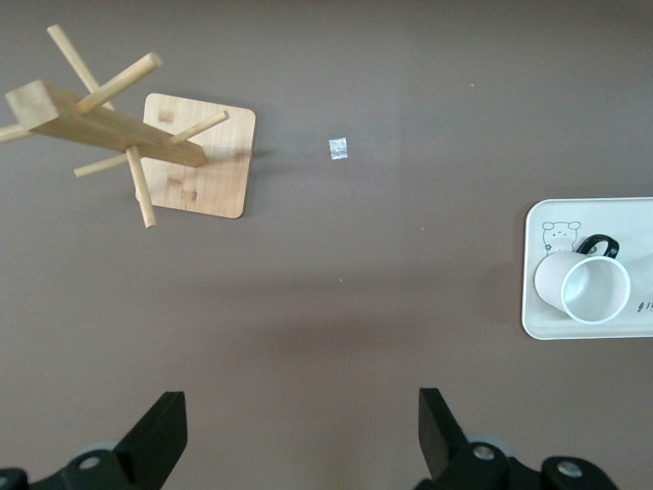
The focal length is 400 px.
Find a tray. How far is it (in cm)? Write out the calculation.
Position in the image: (558, 224)
Edge pixels: (587, 199), (587, 338)
Apparent size = 338 − 199 = 139 px
Real size ≈ 21.9 cm
Distance = focal length × real size ÷ apparent size = 400 × 21.9 ÷ 139 = 63.0 cm
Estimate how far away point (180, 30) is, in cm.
56.1
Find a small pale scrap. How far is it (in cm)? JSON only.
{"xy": [337, 145], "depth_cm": 58.3}
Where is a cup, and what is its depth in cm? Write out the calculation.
Position in the image: (588, 288)
Edge pixels: (570, 252), (602, 322)
Apparent size = √((602 − 570)² + (322 − 252)²) = 77 px
Real size ≈ 10.8 cm
Distance = focal length × real size ÷ apparent size = 400 × 10.8 ÷ 77 = 56.1 cm
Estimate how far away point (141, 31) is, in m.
0.561
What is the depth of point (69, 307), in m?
0.609
